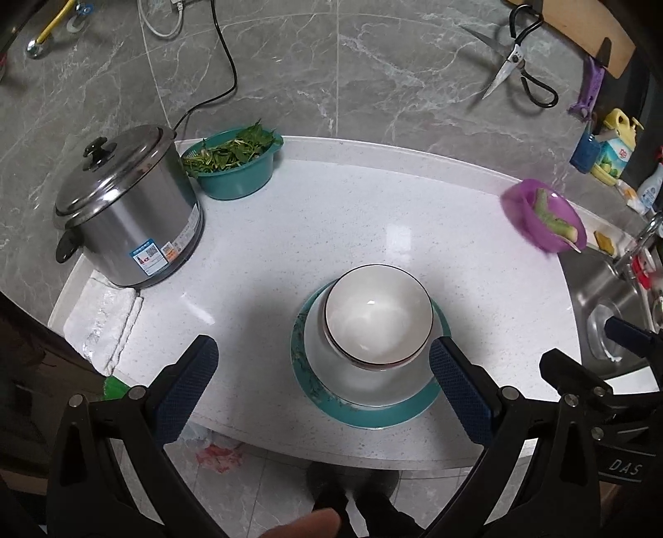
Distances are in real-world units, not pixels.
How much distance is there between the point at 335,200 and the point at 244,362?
37.1 centimetres

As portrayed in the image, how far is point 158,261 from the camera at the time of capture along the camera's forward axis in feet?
1.221

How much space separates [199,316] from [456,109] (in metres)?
0.673

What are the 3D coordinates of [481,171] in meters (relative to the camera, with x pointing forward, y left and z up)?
(0.531, -0.408, 0.288)

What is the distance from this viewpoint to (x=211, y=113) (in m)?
0.534

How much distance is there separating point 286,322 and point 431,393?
231mm

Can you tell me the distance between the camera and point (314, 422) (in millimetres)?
303

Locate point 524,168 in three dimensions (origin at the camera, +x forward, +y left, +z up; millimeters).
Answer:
(485, -541, 307)

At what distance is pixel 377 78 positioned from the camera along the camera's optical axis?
41.4cm

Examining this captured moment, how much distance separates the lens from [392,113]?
0.481 meters

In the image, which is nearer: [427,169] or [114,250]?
[114,250]

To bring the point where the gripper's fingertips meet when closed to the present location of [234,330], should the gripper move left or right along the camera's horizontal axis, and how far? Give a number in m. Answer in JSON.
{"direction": "left", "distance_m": 0.136}

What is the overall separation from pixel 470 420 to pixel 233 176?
1.779ft

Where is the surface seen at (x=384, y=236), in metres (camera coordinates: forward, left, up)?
(0.476, -0.115, 0.088)

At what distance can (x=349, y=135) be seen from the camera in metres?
0.557

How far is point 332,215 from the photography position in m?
0.505

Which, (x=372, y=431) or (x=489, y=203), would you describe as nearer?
(x=372, y=431)

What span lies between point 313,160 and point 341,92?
0.201 meters

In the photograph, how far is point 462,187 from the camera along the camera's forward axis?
23.11 inches

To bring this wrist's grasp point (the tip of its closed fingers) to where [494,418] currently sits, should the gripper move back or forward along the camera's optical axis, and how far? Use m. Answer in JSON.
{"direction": "back", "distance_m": 0.070}

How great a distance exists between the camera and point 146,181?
28.6 cm

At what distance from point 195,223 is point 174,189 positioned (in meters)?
0.090

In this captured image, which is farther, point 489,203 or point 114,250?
point 489,203

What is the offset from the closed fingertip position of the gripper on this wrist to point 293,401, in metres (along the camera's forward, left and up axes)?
(0.188, 0.041, -0.125)

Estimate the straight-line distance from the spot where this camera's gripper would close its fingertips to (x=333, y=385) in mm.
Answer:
176
